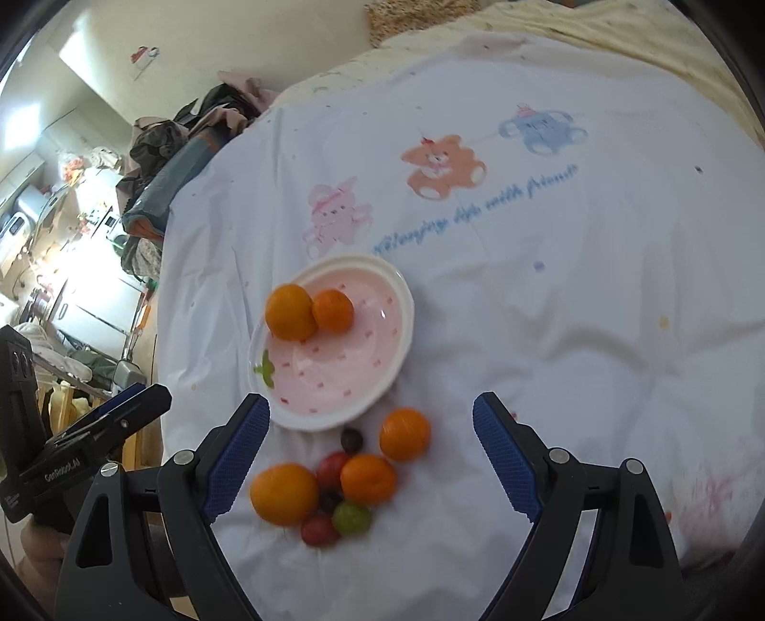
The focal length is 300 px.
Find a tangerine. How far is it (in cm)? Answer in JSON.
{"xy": [290, 320], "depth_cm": 29.5}
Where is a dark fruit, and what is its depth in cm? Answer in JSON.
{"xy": [317, 531], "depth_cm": 18.9}
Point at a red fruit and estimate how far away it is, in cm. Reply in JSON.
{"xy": [328, 473], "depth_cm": 22.1}
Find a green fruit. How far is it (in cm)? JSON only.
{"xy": [352, 518], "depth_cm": 18.7}
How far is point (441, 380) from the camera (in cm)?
23.4
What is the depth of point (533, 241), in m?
0.243
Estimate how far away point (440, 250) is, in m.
0.292
